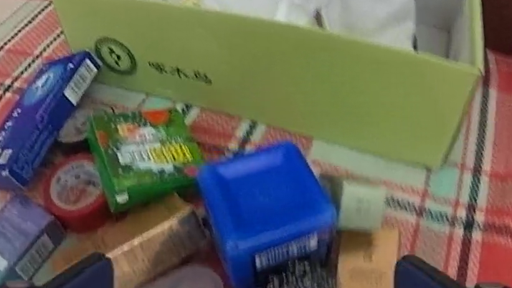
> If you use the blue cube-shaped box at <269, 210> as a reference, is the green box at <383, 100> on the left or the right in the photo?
right
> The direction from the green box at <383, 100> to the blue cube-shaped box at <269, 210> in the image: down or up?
down
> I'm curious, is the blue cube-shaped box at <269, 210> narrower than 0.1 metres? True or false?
True.
